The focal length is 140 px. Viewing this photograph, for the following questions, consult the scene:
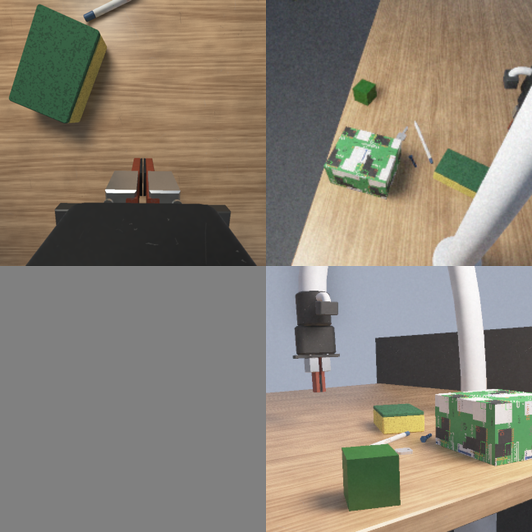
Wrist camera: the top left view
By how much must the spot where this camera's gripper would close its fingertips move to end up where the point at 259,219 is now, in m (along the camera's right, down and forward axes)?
(0.184, 0.099, 0.064)

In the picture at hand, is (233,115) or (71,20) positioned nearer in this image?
(71,20)

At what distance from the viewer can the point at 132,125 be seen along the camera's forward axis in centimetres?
20.3

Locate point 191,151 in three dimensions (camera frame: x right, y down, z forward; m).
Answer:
(0.087, 0.027, 0.200)

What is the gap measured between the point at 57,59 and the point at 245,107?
9.78 inches

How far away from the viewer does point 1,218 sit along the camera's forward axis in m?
0.236

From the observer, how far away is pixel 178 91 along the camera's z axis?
192 millimetres

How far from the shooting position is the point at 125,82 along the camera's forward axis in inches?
7.74

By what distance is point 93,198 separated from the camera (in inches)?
8.68

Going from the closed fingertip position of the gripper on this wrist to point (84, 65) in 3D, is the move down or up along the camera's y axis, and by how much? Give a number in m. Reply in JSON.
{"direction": "up", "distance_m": 0.111}

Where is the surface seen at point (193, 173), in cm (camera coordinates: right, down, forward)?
(9.0, 6.0, 20.4)

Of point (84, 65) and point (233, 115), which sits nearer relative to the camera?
point (84, 65)

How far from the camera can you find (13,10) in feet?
0.650

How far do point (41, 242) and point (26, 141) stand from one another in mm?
164

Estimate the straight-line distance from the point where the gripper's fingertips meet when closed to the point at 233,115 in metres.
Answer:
0.153

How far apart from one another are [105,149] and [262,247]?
29.2 centimetres

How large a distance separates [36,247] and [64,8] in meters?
0.356

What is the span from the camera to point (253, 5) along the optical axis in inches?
6.77

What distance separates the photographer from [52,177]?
22.2cm

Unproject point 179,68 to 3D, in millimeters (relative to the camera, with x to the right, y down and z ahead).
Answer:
(65, -88, 189)

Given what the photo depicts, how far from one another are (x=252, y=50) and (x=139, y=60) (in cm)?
15.4

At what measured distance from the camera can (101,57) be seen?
18.8 cm

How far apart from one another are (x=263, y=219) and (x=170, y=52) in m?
0.285

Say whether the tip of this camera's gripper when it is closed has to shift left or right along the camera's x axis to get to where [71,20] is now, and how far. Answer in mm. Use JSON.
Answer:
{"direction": "left", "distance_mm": 77}
